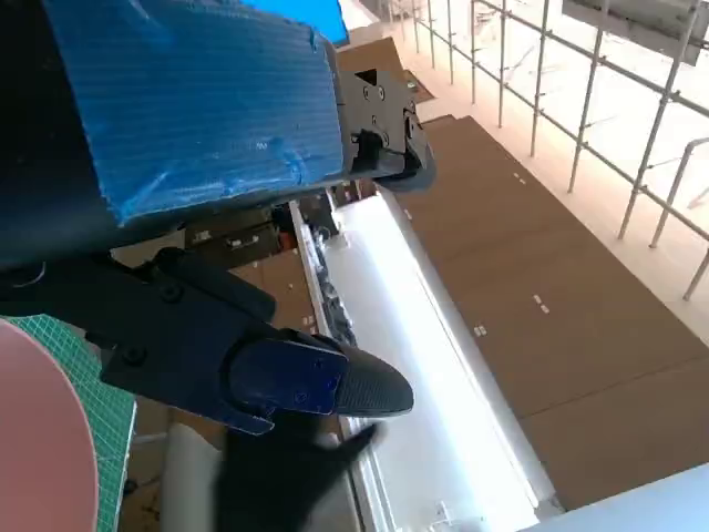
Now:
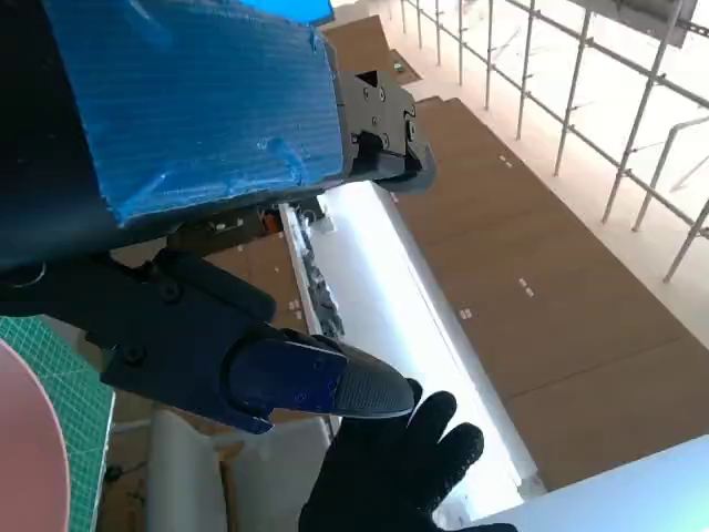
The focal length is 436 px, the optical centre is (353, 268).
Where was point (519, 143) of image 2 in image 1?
[532, 160]
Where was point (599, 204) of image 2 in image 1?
[615, 221]
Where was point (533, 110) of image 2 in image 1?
[547, 128]
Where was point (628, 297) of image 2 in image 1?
[646, 315]
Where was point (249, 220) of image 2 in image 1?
[265, 236]
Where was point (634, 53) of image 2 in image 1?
[647, 71]
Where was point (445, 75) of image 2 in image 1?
[459, 95]
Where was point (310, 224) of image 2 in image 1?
[325, 241]
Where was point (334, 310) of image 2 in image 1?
[347, 326]
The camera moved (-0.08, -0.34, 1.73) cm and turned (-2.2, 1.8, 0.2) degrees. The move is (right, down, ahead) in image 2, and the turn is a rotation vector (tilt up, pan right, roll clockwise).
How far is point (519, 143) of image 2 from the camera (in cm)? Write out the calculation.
Match in image 1: (532, 160)
Lens distortion: small
Without the rotation = (532, 160) rotated by (2.2, -1.8, -0.2) degrees = (518, 143)
Disparity in x = 518 - 519 = -1 px, too small to triangulate
Depth by eye: about 333.0 cm
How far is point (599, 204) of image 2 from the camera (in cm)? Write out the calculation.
Match in image 1: (615, 221)
Lens distortion: small
Without the rotation = (615, 221) rotated by (2.2, -1.8, -0.2) degrees = (598, 204)
Disparity in x = 598 - 599 = -1 px, too small to triangulate
Depth by eye: about 281.7 cm
